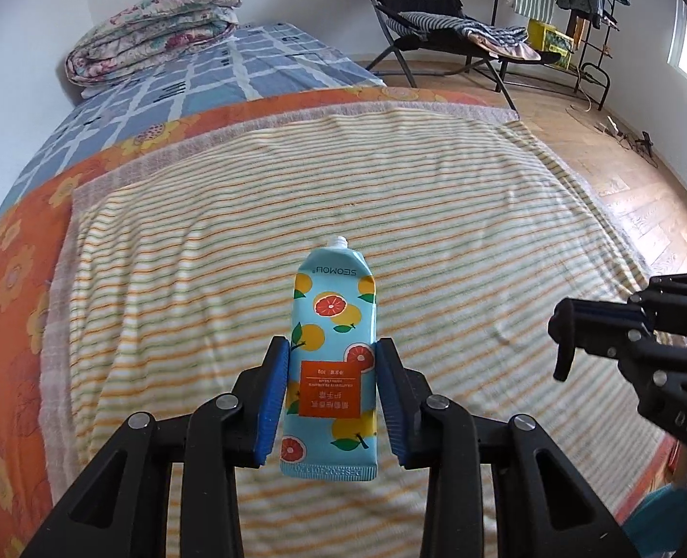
### Estimate depth: point (x=359, y=358). Round it. Tell me briefly.
12 centimeters.

### Point (x=253, y=67) is less than 100 centimeters from camera, true? Write 1 for yes and 0 for no.
1

### How far apart, point to point, are point (x=557, y=435) and point (x=253, y=67)? Round it. Tell me briefly.
Roughly 82 centimeters.

### Camera-to-point (x=262, y=501) range? Round it. Answer in a sentence.
Point (x=262, y=501) sits about 12 centimeters away.

### What's the distance from my viewpoint to point (x=463, y=400)? Round it. Tell me briefly.
Somewhere near 15 centimeters.

